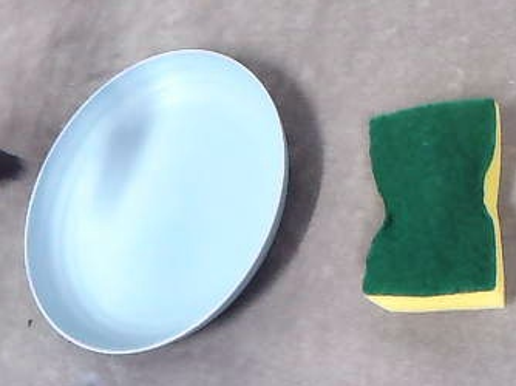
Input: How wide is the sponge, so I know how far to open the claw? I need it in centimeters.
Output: About 5.6 cm.
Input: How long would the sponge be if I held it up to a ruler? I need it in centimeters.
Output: About 10.4 cm.
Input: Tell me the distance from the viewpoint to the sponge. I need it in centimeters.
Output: About 33.2 cm.
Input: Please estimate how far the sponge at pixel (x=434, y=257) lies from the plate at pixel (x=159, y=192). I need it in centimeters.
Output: About 21.5 cm.
